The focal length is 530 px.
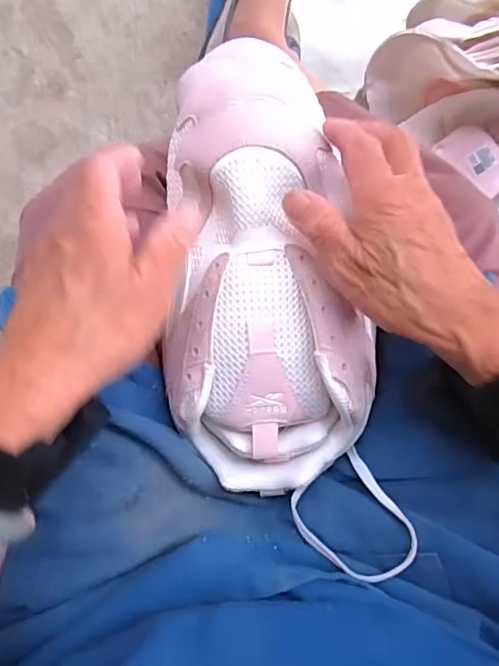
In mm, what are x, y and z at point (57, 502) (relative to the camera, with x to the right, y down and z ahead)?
(-115, 101, 317)

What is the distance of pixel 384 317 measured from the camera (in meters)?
0.269

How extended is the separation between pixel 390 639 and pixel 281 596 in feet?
0.203

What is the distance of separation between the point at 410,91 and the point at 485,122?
108mm

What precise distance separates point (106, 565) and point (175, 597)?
4.8cm

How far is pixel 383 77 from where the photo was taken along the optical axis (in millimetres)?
545

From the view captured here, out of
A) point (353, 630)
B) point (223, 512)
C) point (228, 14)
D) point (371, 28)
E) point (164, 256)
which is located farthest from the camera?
point (371, 28)

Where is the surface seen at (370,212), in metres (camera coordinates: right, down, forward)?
(0.063, -0.062, 0.274)

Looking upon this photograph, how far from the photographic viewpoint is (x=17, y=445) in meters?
0.215

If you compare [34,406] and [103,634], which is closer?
[34,406]

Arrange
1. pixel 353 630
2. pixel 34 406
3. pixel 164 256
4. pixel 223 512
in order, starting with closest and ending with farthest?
pixel 34 406
pixel 164 256
pixel 353 630
pixel 223 512

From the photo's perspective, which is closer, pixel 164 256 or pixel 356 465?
pixel 164 256

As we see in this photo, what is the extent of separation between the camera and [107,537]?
1.061 feet

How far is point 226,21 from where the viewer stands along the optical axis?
607 millimetres

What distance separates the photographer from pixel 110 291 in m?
0.234

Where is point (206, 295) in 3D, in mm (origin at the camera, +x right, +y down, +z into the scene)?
(-25, -22, 314)

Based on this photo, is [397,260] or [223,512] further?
[223,512]

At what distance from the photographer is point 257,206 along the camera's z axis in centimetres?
30.8

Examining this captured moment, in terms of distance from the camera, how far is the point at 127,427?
32.6 cm

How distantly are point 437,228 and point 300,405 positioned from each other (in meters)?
0.126

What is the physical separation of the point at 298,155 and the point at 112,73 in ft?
1.805

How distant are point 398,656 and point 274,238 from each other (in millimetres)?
236

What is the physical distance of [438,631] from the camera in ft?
0.987
